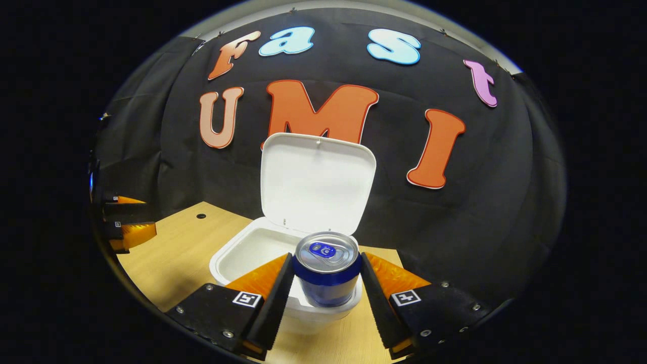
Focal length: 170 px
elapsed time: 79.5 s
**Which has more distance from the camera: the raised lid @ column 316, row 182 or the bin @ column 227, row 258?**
raised lid

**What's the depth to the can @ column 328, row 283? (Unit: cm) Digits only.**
10.6

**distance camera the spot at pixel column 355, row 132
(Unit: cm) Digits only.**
44.1

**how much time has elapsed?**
79.5 s have elapsed.

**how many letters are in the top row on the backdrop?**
There are four letters in the top row.

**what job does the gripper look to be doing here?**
putting a can into a white bin

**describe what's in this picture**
A fisheye view of a gripper with orange and black fingers holding a blue and silver can by an open white container on a wooden table, with colourful letters spelling "Fast UMI" on a black curtain behind.

